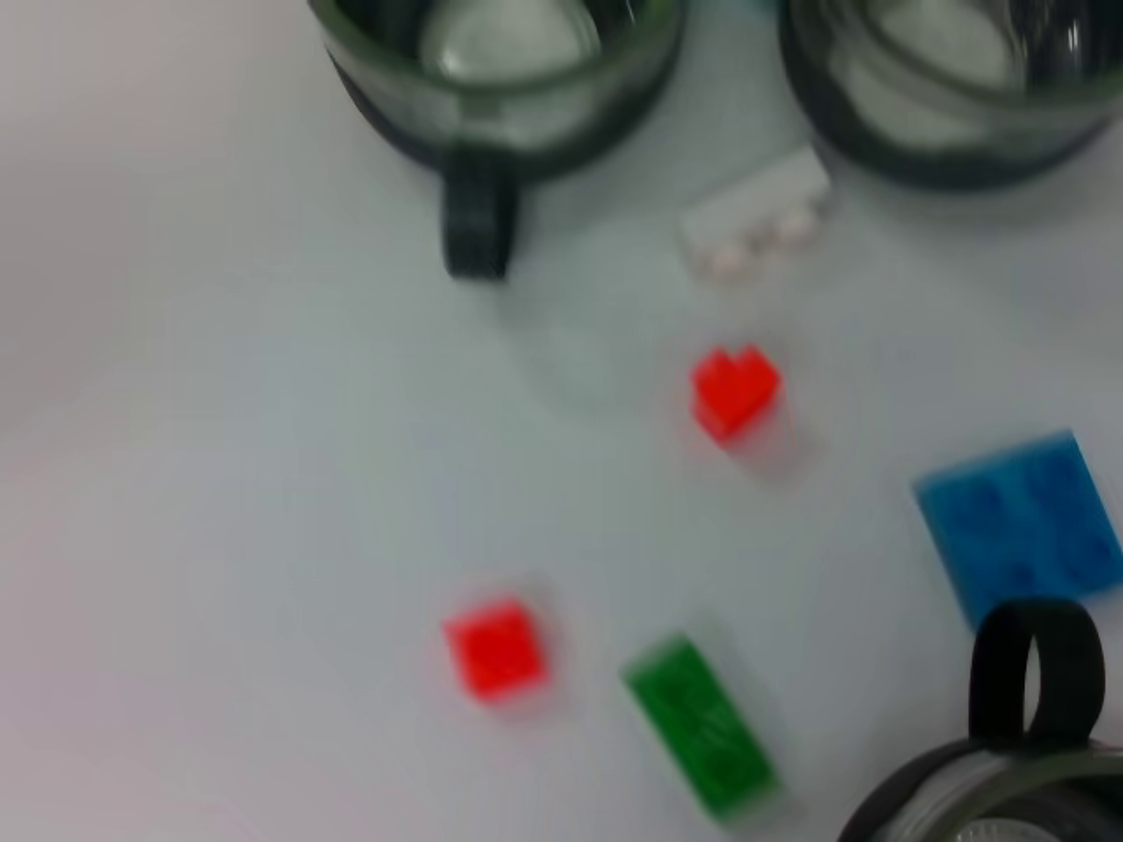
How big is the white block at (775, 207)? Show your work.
True span ≈ 3.6 cm
Edge pixels: (689, 257), (829, 177)
Span in the image = sqrt((829 - 689)^2 + (257 - 177)^2) = 161 px
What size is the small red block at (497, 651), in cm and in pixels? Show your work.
True span ≈ 2.0 cm
Edge pixels: (481, 607), (515, 697)
Span in the image = sqrt((515 - 481)^2 + (697 - 607)^2) = 96 px
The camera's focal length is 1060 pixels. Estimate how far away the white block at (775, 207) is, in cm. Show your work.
Distance = focal length * true span / span in the image = 1060 * 3.6 / 161 = 23.7 cm
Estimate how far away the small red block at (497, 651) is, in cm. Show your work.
Distance = focal length * true span / span in the image = 1060 * 2.0 / 96 = 22.1 cm
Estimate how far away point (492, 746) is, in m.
0.214
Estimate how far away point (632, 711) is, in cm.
21.5
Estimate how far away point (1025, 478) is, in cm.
21.8
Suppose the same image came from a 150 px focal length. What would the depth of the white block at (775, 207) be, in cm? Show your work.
Distance = focal length * true span / span in the image = 150 * 3.6 / 161 = 3.4 cm
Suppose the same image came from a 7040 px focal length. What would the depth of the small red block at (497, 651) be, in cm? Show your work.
Distance = focal length * true span / span in the image = 7040 * 2.0 / 96 = 146.7 cm
